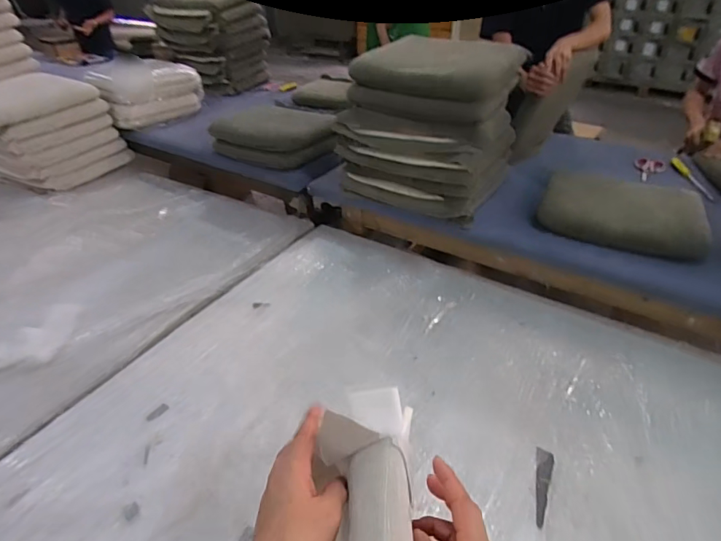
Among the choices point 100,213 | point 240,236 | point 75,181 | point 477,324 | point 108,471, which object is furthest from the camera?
point 75,181

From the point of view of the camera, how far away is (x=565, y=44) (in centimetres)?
152.0

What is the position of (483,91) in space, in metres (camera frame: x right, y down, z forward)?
(0.320, -0.465, 1.167)

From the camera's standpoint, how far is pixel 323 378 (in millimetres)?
1064

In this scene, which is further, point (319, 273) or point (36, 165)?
point (36, 165)

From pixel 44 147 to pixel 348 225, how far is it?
1.24 meters

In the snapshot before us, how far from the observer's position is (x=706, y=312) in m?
1.11

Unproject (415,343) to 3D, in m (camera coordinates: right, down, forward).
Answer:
(0.143, 0.188, 1.157)

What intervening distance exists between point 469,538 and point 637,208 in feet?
4.17

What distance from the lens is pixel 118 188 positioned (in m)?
1.93

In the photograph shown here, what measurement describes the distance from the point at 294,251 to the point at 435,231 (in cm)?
47.1

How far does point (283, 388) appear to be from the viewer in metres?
1.04

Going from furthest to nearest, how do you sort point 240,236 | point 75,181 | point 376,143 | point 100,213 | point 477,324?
point 75,181 > point 100,213 > point 240,236 > point 376,143 > point 477,324

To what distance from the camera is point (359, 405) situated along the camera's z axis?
474 mm

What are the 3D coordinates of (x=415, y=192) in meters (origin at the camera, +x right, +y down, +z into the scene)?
(0.171, -0.243, 1.406)

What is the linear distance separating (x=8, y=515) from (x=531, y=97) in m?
1.76

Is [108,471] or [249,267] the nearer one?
[108,471]

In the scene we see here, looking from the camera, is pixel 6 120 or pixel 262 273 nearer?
pixel 262 273

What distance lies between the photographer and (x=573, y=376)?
1.06 meters

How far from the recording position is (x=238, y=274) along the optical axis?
1413 mm

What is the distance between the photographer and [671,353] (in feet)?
3.66

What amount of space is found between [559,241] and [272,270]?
0.88m

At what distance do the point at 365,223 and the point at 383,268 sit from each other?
28.9 centimetres
